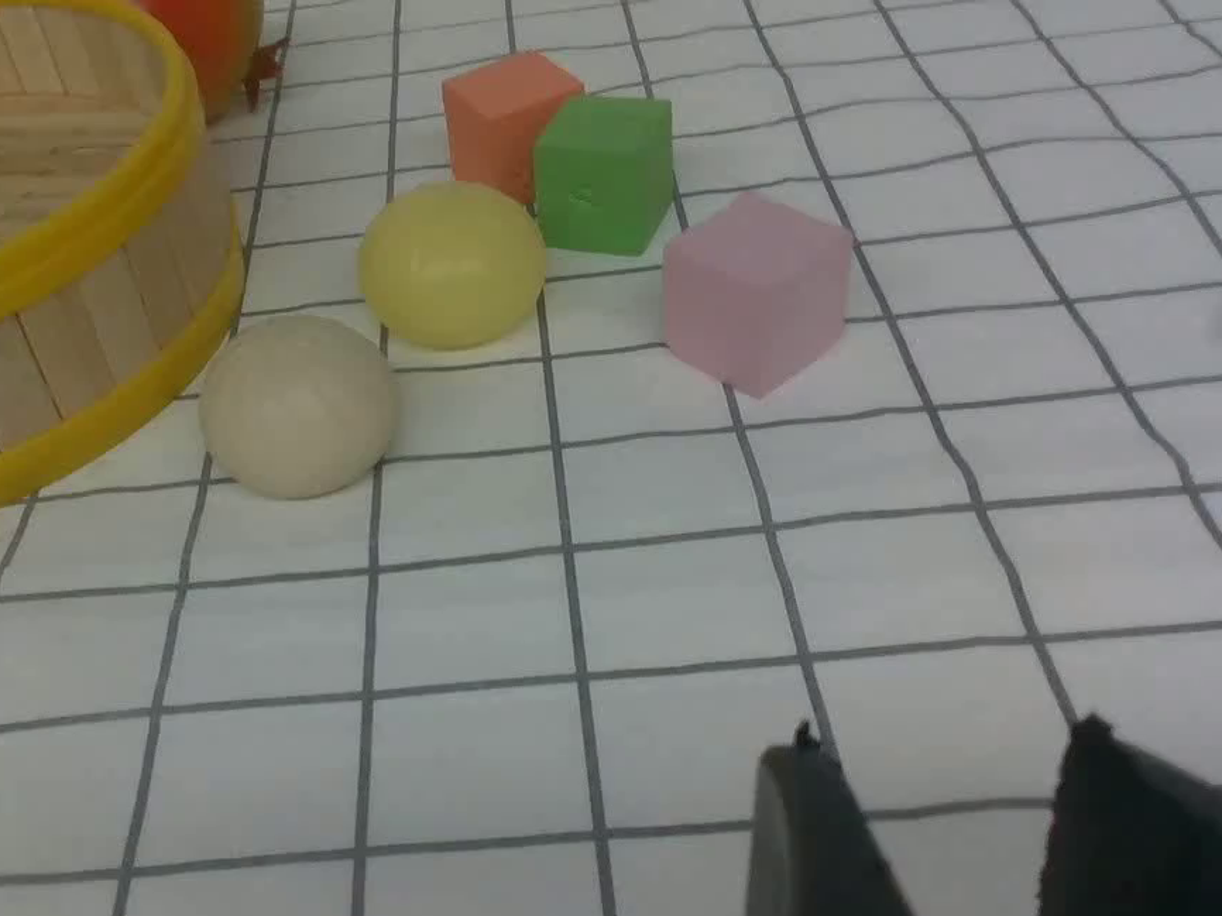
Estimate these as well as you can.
What is the depth value of the cream bun (inches)?
12.8 in.
Could you tell me whether the cream bun would fit into a gap 0.9 in wide?
Nope.
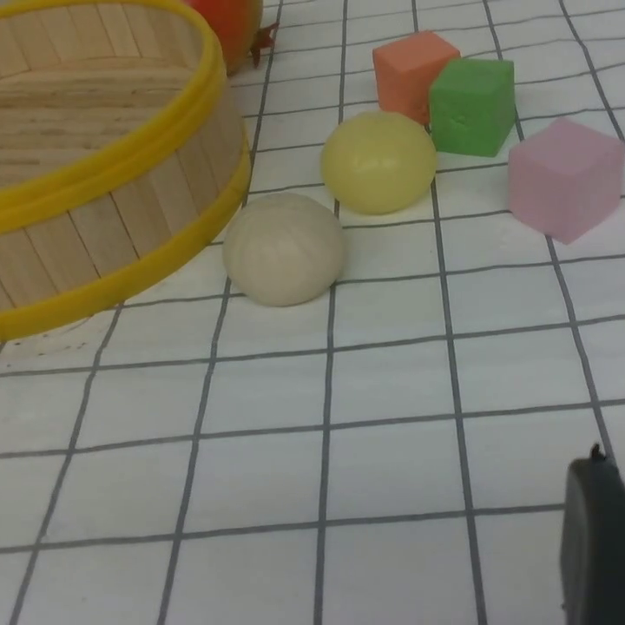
What is the depth value of the cream bun located at (284, 249) (inches)?
12.7 in.
Could you tell me whether the yellow bun located at (379, 162) would fit into a gap 0.9 in wide?
Nope.
